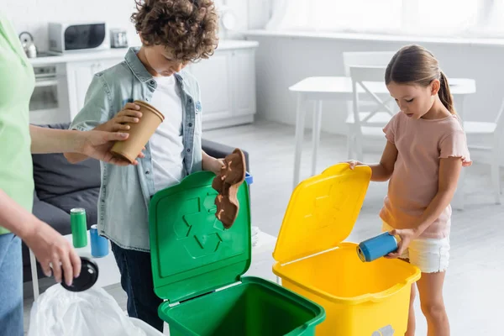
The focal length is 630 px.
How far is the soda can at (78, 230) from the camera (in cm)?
233.8
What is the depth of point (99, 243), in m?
2.260
